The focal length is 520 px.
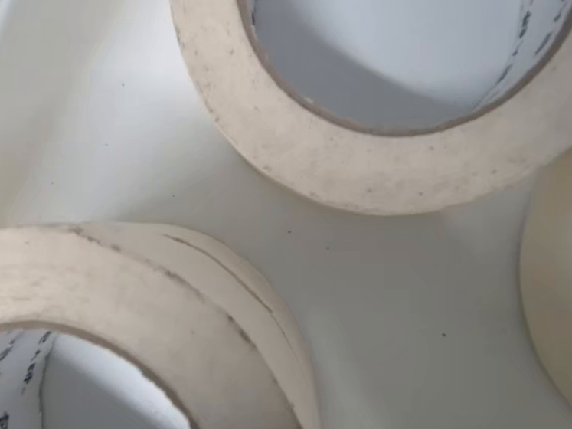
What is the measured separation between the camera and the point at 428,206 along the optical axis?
5.28 inches

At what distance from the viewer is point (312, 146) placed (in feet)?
0.45

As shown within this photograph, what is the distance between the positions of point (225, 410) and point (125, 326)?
2.5 cm

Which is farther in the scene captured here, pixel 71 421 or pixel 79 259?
pixel 71 421

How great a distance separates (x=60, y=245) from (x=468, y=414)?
131 millimetres

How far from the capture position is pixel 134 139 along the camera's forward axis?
0.548 feet

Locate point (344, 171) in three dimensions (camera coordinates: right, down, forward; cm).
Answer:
(1.4, -0.9, 13.5)

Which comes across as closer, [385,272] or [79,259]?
[79,259]

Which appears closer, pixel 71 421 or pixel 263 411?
pixel 263 411

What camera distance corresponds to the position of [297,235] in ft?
0.55

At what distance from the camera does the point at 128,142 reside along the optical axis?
0.548 feet

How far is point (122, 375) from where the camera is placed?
0.537 ft

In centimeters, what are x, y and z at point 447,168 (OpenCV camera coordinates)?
(3.8, -1.0, 13.4)

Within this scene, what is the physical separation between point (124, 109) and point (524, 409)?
0.502 feet

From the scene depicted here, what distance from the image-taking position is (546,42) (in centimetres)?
13.8

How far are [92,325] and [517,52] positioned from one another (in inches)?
5.42

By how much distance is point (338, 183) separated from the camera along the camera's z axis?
5.31 inches

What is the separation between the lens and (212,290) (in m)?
0.10

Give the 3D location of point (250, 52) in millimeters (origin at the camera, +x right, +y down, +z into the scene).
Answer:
(-10, -38, 137)

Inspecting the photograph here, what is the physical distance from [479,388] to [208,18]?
0.13m

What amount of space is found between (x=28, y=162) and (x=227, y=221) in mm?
68
